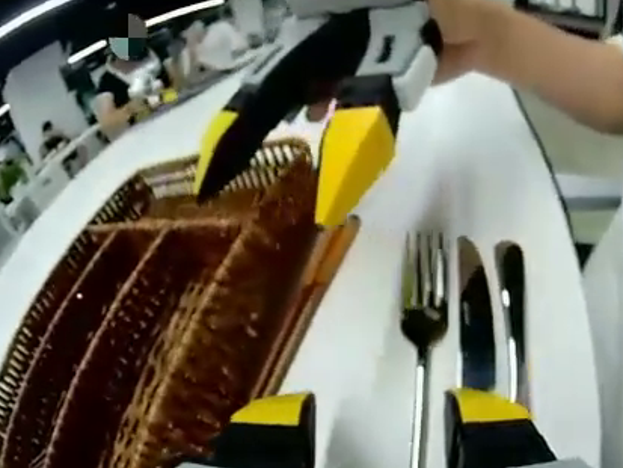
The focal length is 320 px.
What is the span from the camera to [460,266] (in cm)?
17.3

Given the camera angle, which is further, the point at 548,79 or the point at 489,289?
the point at 548,79

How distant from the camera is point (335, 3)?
0.149m

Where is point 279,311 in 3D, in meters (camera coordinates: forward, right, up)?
(0.185, -0.019, -0.045)

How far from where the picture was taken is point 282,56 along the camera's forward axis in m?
0.166

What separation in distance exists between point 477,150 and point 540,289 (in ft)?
0.530

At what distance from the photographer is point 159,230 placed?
0.733ft

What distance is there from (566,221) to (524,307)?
3.51 inches

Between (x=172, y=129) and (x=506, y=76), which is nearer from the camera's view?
(x=506, y=76)

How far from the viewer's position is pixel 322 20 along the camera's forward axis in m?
0.163

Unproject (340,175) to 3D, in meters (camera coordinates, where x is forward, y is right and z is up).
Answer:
(0.105, 0.009, 0.019)

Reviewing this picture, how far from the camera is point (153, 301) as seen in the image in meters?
0.200

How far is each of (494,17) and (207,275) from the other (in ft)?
0.911

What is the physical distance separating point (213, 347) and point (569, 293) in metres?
0.194

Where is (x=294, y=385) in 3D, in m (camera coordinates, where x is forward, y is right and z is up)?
(0.151, -0.010, -0.077)

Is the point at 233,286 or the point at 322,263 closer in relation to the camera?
the point at 233,286

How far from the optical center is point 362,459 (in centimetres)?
11.3

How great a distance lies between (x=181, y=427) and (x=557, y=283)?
8.32 inches

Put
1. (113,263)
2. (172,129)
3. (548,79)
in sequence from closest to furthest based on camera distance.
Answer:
(548,79), (113,263), (172,129)

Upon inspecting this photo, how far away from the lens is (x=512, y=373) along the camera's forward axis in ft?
0.387

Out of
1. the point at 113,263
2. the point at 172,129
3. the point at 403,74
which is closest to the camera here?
the point at 403,74

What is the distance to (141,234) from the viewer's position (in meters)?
0.240

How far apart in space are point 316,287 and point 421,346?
0.241 ft
